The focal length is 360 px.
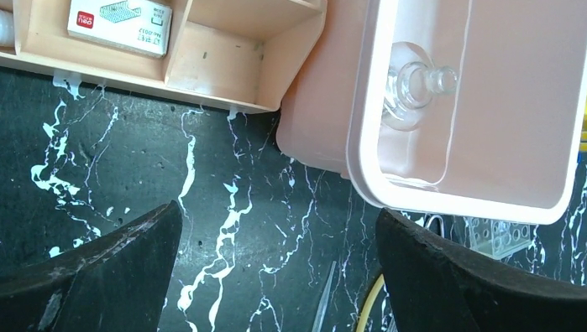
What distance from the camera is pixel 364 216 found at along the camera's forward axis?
0.37 m

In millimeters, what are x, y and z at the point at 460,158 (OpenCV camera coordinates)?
(163, -7, 358)

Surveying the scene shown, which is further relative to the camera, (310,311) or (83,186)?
(310,311)

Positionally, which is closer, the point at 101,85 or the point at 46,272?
the point at 46,272

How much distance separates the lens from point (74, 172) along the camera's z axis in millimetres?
242

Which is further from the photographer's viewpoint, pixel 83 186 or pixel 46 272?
pixel 83 186

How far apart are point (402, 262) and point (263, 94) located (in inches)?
8.21

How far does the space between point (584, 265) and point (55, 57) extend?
785 millimetres

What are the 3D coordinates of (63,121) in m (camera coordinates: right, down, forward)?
(-0.155, -0.030, 0.237)

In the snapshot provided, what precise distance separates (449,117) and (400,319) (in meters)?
0.30

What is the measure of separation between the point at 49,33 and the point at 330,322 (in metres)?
0.33

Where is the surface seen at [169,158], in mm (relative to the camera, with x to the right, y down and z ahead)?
(-95, -5, 273)

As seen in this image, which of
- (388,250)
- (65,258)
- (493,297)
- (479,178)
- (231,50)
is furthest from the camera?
(479,178)

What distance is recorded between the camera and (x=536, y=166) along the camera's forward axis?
30.0cm

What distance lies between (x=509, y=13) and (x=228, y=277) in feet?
1.13

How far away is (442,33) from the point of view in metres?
0.39

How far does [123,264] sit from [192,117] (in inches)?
7.80

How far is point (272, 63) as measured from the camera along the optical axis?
28.7cm

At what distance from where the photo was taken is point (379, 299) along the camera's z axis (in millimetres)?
392

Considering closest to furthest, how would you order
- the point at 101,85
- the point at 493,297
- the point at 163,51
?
the point at 493,297 → the point at 163,51 → the point at 101,85

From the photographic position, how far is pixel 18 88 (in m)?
0.22

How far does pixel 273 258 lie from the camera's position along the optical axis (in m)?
0.32

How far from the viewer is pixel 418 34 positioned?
0.39 meters
